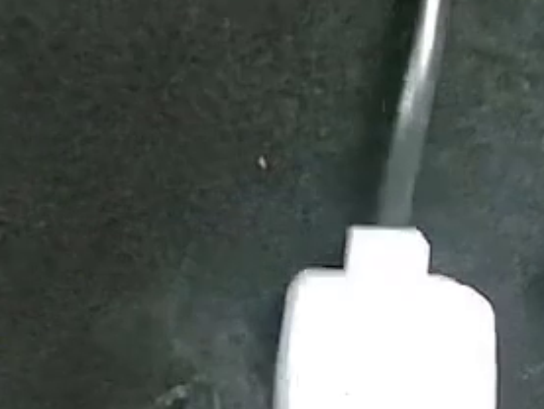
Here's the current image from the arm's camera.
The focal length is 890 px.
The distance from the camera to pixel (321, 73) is 0.138 meters.
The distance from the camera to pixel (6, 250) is 0.133 meters.
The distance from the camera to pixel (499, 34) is 0.142 meters.
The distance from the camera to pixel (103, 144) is 0.134 meters.
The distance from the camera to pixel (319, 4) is 0.137 meters.
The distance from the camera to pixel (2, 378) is 0.134 meters.
